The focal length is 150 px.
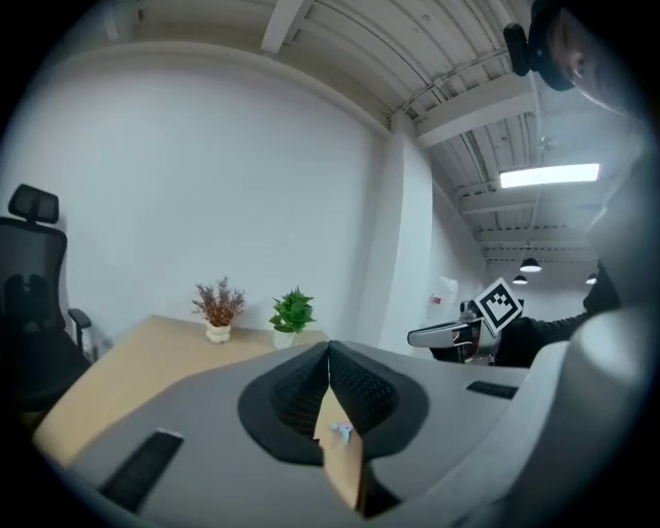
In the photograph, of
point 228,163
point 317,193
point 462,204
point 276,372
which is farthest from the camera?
point 462,204

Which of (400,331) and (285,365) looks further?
(400,331)

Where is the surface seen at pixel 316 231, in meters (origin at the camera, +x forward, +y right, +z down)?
(1.194, -0.120, -0.253)

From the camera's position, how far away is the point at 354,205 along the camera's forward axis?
139.7cm

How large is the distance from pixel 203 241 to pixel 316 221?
80.6 cm

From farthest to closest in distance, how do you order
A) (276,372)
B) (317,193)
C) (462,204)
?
(462,204) > (317,193) > (276,372)

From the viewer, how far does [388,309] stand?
4.088 ft

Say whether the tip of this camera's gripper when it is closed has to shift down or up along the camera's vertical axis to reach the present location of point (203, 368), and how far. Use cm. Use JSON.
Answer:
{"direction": "down", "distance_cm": 35.0}

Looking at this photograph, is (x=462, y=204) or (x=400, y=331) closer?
(x=400, y=331)

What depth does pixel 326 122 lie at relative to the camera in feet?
4.03

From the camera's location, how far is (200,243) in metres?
0.80

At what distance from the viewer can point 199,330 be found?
0.67 m

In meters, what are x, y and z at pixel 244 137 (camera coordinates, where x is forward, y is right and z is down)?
(0.889, -0.652, -0.953)

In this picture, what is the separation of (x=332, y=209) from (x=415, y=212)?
2.974ft

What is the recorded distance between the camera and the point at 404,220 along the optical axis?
54.95 inches

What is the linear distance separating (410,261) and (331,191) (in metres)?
1.00

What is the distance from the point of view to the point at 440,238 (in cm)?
247.1

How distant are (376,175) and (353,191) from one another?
1.523 ft

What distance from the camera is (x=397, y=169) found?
4.884 ft

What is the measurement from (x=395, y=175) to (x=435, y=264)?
5.568 feet

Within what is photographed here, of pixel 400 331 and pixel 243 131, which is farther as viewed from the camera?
pixel 400 331

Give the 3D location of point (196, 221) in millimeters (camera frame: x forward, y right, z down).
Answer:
(784, -854, -271)

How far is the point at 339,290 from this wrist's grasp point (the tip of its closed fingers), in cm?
119.1

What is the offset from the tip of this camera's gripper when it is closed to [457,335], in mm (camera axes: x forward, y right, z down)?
(96, 204, 68)

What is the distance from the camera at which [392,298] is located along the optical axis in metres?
1.27

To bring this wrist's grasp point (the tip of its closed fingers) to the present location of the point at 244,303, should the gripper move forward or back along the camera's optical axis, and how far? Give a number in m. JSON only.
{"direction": "forward", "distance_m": 0.805}

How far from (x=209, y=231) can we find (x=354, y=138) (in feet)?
5.42
